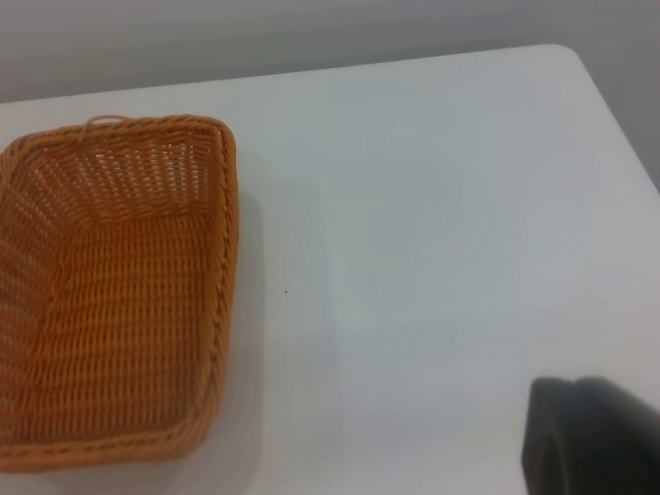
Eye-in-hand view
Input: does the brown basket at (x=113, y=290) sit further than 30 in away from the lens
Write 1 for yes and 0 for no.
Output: 0
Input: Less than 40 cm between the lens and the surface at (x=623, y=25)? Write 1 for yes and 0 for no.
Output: 0
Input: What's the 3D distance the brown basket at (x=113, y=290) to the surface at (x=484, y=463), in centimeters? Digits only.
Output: 25.9
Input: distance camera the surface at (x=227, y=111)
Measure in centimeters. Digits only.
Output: 52.5
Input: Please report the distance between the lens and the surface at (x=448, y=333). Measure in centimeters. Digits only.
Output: 38.9
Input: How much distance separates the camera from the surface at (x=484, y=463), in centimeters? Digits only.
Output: 34.0
